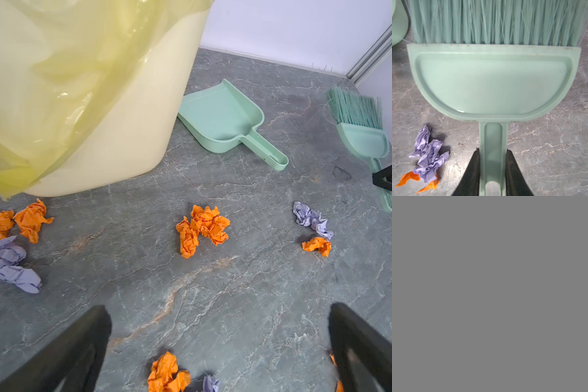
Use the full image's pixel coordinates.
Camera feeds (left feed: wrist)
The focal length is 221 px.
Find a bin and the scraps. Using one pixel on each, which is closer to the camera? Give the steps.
Bin: pixel (134, 129), depth ≈ 20.0 cm
Scraps: pixel (204, 225), depth ≈ 27.5 cm
Depths: 20.0 < 27.5
Closer: bin
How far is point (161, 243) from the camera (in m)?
0.267
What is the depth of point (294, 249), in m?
0.328
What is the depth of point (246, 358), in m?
0.245
